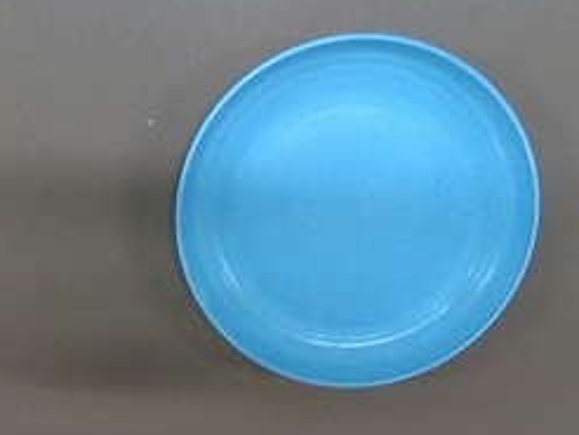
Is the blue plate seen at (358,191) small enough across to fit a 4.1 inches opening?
no

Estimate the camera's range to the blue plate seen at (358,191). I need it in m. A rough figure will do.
about 0.52 metres

